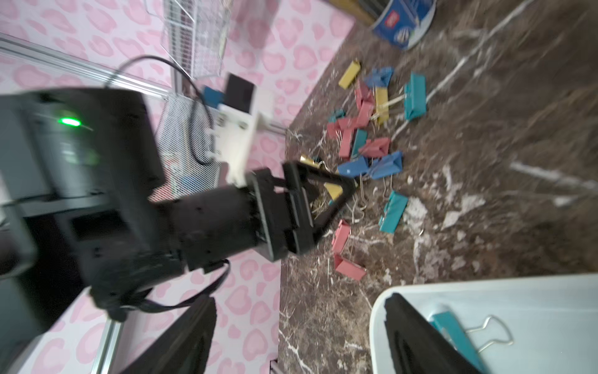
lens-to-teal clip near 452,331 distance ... 0.192 metres
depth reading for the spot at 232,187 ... 0.170 metres
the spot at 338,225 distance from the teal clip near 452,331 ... 0.217 metres
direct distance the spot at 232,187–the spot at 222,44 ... 0.399 metres
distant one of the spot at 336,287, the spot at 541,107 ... The spot at 336,287
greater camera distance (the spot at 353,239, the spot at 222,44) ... The spot at 222,44
